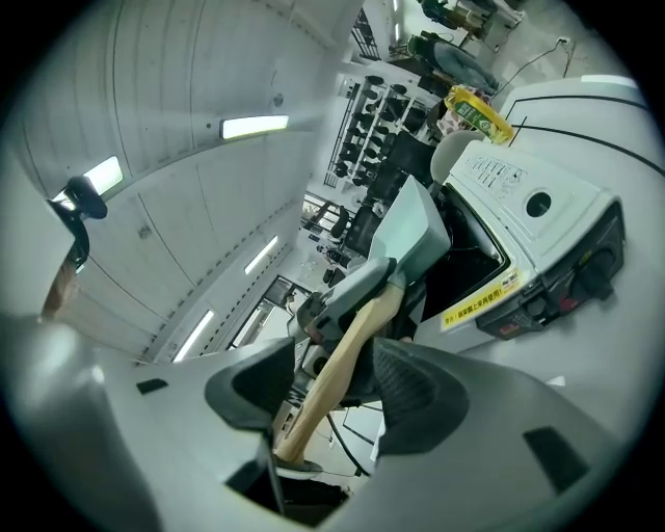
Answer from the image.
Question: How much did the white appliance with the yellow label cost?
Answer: The photo can't tell me what the appliance cost.

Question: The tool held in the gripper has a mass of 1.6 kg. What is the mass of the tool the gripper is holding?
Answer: The tool has a mass of 1.6 kg.

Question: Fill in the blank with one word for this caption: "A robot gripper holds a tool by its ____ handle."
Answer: Wooden

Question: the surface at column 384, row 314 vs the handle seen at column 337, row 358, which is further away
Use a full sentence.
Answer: Of the surface at column 384, row 314 and the handle seen at column 337, row 358, the camera is farther from the surface at column 384, row 314.

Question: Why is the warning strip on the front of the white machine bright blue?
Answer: It isn't blue; it's yellow.

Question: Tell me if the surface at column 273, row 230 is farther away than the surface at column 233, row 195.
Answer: yes

